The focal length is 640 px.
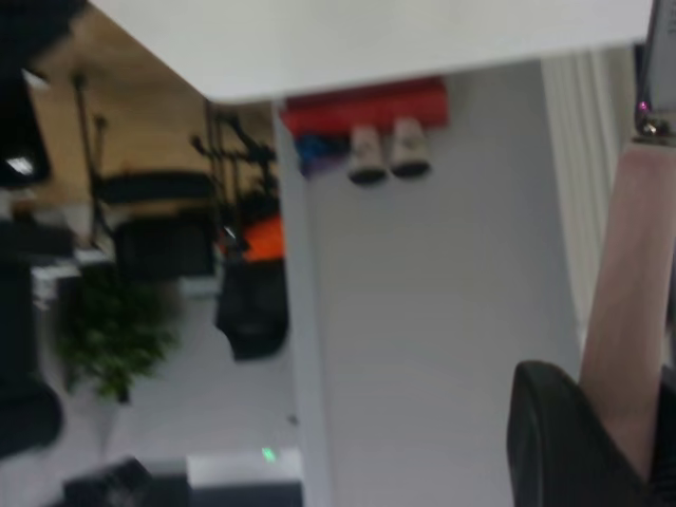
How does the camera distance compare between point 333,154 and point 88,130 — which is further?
point 88,130

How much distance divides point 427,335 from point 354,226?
0.328 meters

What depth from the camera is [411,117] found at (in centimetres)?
150.3

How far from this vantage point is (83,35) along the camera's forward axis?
2.538 m

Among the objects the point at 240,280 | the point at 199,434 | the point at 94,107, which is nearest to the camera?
the point at 94,107

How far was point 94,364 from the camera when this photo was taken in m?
5.097

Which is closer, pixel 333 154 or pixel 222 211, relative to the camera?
pixel 333 154

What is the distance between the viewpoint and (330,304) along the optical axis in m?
1.650

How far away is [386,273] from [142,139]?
2445mm

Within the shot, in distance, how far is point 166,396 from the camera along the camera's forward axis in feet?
16.768

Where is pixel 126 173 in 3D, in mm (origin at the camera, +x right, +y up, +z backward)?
(-970, 389, -2886)

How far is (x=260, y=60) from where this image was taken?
0.584 metres

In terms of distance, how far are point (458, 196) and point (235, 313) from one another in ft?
7.664

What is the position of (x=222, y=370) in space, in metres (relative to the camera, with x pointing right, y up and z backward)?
(-0.947, -0.842, -4.998)

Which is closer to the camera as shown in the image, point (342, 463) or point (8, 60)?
point (8, 60)

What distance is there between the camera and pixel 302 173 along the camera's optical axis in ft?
5.274

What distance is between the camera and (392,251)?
5.297ft

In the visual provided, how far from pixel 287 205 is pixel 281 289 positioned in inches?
78.39

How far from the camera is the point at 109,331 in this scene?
5045 mm

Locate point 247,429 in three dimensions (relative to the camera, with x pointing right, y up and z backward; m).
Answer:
(-0.744, -1.287, -4.959)

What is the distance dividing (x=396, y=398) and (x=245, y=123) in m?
2.166

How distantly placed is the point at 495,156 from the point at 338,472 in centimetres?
87.5

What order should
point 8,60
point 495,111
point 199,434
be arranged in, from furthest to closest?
point 199,434 → point 495,111 → point 8,60
